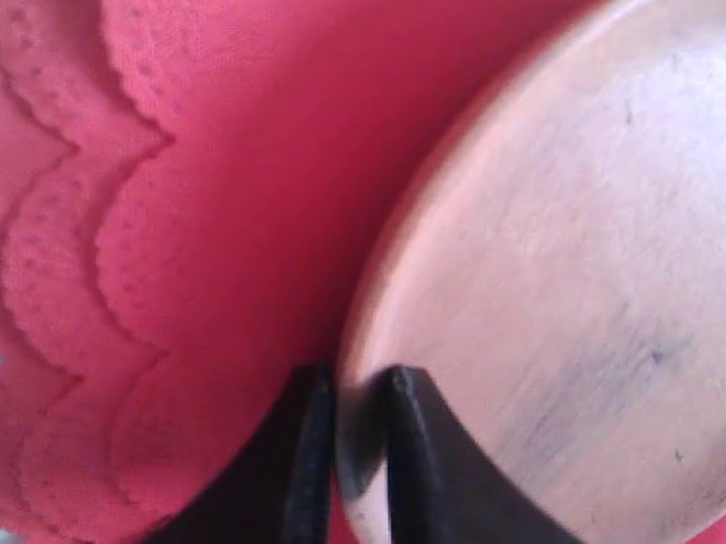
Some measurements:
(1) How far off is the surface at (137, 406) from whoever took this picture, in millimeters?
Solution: Close to 117 millimeters.
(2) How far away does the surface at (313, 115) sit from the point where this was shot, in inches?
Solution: Maybe 4 inches.
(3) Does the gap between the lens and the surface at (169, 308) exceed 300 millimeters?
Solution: no
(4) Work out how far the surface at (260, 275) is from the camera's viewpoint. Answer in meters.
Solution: Estimated at 0.11 meters.
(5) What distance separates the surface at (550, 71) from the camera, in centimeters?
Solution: Close to 11 centimeters.
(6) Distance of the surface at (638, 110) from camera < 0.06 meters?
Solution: no
